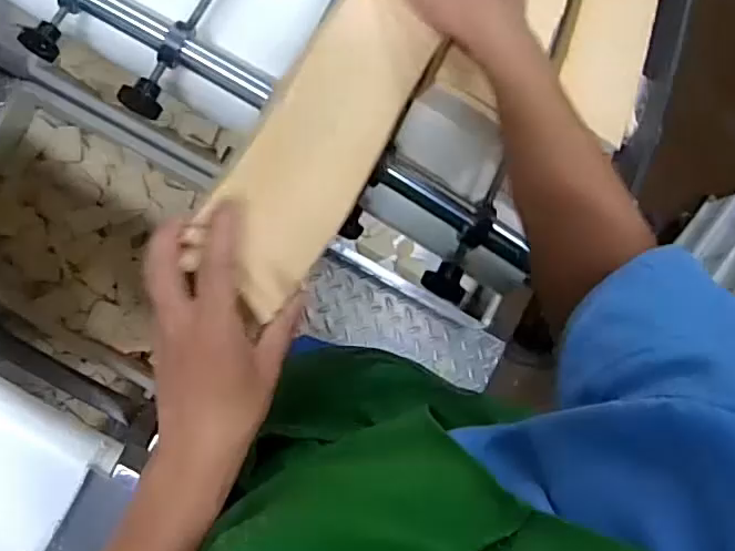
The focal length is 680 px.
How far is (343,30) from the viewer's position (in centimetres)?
44.6

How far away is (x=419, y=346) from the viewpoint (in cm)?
150.3

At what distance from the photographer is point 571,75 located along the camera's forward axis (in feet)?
1.784

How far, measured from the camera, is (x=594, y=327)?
0.340 metres

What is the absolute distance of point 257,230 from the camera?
40.0 cm

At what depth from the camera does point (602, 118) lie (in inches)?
21.64

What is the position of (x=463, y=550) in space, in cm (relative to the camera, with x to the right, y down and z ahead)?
(4.3, 10.6, 25.0)

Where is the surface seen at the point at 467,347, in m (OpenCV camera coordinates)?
(0.231, 0.165, 1.539)

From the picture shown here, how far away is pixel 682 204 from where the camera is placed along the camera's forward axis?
1955 millimetres

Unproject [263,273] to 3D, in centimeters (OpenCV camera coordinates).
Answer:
(-6.1, -0.1, 40.1)

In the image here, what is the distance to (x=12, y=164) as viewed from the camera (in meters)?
1.273

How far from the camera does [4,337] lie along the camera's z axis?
134.0cm
